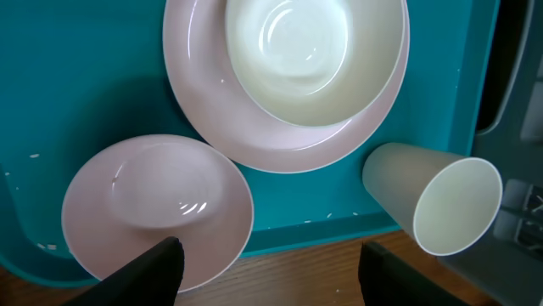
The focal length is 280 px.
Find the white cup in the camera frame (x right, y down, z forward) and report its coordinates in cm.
(13.7, 3.7, 22.2)
